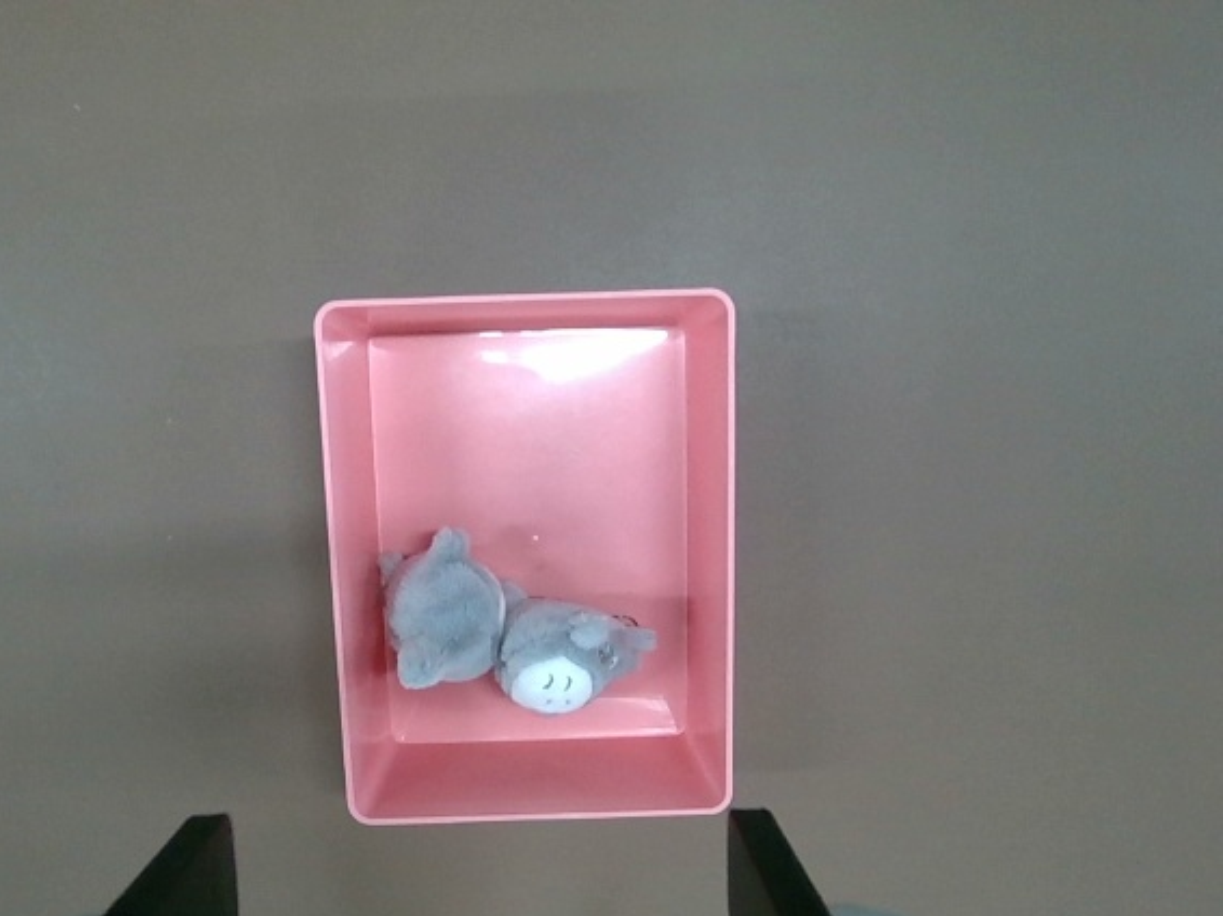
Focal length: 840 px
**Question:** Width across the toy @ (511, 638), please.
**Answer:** 0.08m

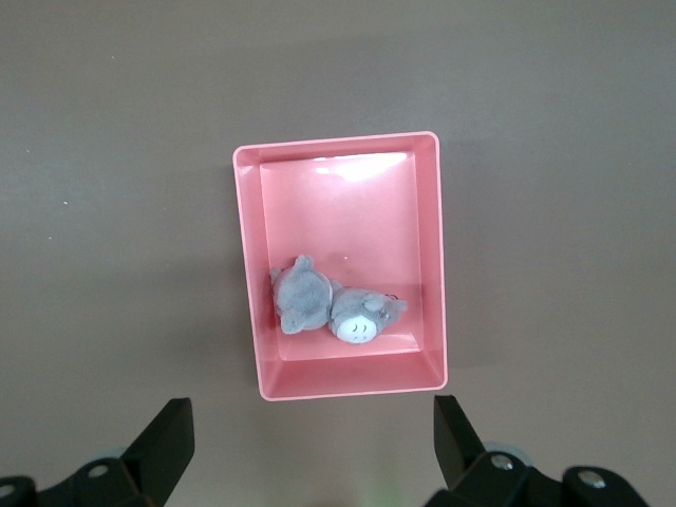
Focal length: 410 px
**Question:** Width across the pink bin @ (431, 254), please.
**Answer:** 0.25m

